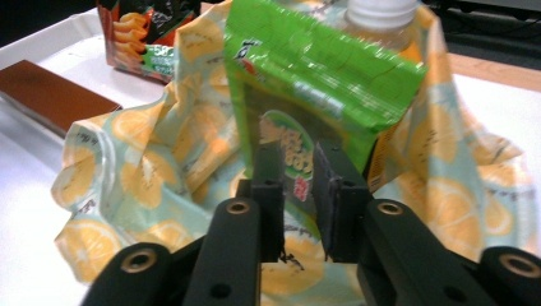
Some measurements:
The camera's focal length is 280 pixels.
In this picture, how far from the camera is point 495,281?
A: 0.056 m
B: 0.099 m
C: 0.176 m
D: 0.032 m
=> A
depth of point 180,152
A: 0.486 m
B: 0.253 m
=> B
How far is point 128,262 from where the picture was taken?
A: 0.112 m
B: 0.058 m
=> B
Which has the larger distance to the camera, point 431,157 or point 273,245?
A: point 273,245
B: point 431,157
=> B
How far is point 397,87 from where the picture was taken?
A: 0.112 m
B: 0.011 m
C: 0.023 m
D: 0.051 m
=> A
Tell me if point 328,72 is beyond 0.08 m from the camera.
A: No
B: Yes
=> B
